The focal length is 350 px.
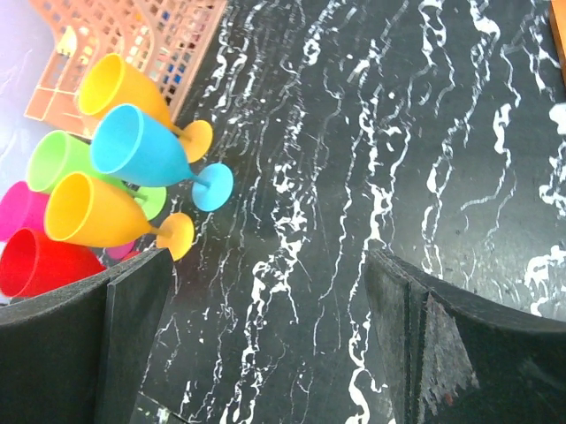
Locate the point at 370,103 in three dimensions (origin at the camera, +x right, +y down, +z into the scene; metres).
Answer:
(0.107, -0.137, 0.427)

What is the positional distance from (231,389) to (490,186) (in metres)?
0.364

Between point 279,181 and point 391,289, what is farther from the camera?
point 279,181

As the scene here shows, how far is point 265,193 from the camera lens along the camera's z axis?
0.466 metres

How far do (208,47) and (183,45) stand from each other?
4.9cm

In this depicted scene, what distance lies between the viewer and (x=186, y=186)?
0.542 metres

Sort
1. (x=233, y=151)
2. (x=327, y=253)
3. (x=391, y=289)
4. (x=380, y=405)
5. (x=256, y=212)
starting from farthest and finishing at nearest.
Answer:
(x=233, y=151)
(x=256, y=212)
(x=327, y=253)
(x=380, y=405)
(x=391, y=289)

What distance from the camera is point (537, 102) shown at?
34.0 cm

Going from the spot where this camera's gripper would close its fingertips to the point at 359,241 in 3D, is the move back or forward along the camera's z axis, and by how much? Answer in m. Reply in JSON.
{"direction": "forward", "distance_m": 0.238}

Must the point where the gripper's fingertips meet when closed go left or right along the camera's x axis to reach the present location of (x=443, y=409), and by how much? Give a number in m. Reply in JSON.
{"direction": "right", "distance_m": 0.047}

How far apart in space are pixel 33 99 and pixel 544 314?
2.885 feet

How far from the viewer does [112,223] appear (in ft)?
1.282

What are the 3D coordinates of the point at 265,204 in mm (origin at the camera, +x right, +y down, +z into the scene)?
(-24, -14, 461)

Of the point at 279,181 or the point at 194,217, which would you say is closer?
the point at 279,181

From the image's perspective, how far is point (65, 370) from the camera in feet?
0.251

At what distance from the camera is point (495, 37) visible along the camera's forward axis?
37.6 centimetres

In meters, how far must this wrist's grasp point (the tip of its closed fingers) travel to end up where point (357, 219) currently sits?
0.263

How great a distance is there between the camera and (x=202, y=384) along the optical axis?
0.434 metres

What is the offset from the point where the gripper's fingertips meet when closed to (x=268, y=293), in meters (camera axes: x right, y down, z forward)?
(-0.011, 0.079, 0.275)

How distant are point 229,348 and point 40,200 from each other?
1.019 feet

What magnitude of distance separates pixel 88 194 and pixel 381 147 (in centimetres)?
35.7

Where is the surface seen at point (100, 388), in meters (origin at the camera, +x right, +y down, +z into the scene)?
(-0.049, 0.046, 0.092)

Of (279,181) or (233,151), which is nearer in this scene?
(279,181)

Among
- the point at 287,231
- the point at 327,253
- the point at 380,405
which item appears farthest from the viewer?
the point at 287,231

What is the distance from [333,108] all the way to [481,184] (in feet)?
0.659

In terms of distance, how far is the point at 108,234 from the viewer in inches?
15.42

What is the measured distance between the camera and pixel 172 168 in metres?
0.404
